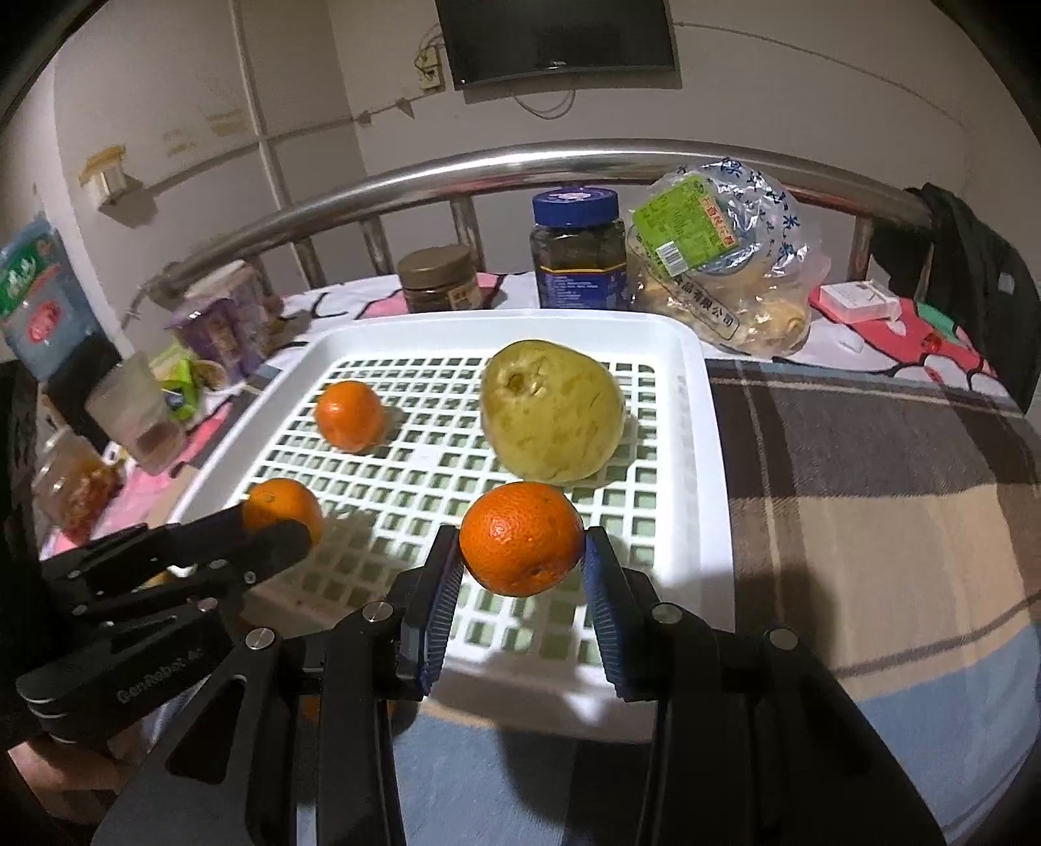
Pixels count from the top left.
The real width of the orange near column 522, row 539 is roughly 0.035 meters.
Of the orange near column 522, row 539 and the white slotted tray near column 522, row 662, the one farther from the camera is the white slotted tray.
